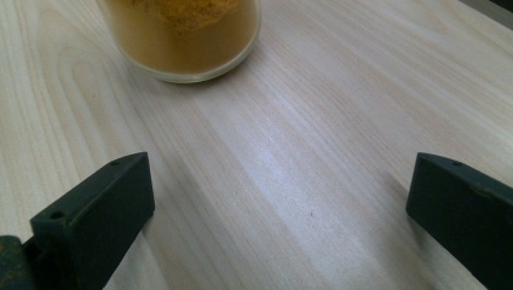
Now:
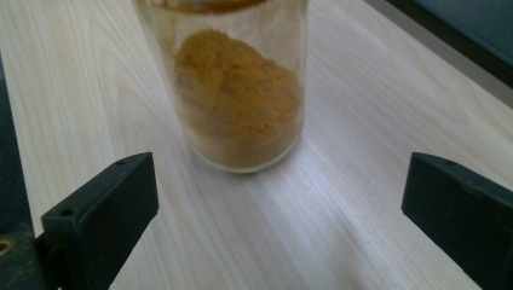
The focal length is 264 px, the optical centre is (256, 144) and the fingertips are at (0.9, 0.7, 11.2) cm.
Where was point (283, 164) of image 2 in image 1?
[239, 77]
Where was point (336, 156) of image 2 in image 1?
[303, 68]
